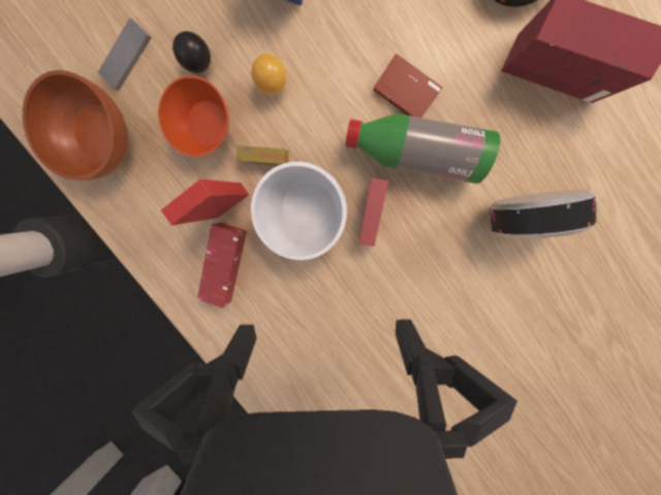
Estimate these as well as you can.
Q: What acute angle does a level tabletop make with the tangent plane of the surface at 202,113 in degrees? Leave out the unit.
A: 0
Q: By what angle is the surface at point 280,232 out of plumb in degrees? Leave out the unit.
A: 18
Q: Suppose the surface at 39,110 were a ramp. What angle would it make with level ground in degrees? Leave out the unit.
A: 79
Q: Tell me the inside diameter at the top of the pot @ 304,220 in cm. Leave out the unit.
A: 9.8
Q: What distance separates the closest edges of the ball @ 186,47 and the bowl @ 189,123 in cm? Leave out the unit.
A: 1.5
